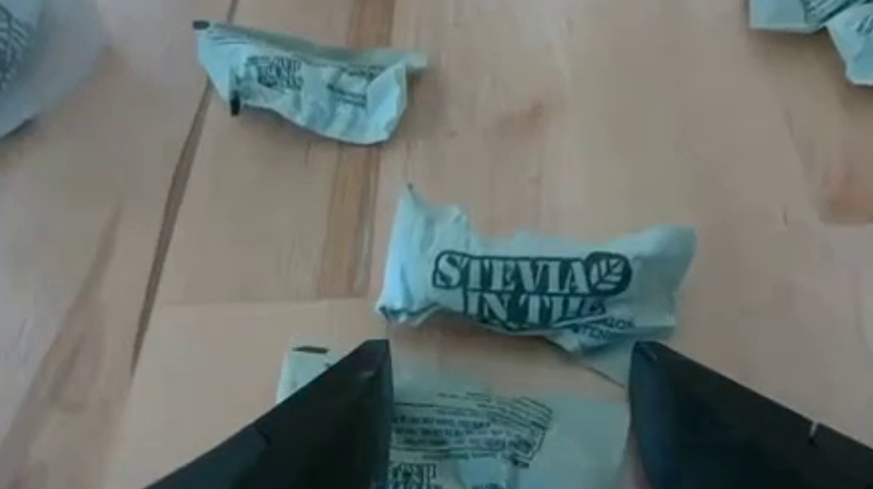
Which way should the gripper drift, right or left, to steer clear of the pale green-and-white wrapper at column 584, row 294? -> left
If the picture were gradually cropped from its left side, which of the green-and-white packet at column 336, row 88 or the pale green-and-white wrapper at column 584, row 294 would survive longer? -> the pale green-and-white wrapper
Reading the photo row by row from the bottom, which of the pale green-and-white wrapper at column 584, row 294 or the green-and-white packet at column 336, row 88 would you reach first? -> the pale green-and-white wrapper
